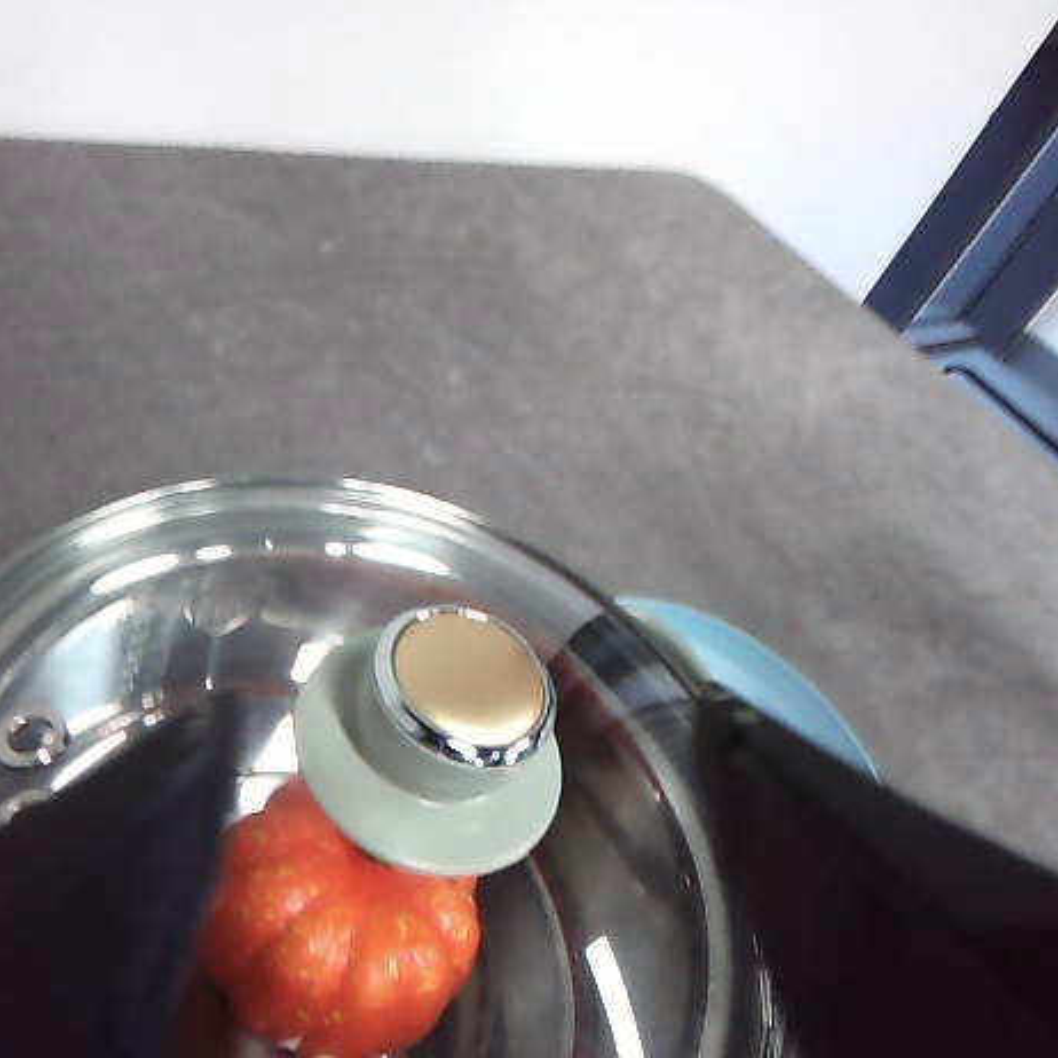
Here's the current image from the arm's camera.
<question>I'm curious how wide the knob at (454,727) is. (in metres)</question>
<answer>0.06m</answer>
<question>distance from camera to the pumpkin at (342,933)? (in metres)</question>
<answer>0.28m</answer>
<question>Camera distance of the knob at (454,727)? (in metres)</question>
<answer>0.23m</answer>
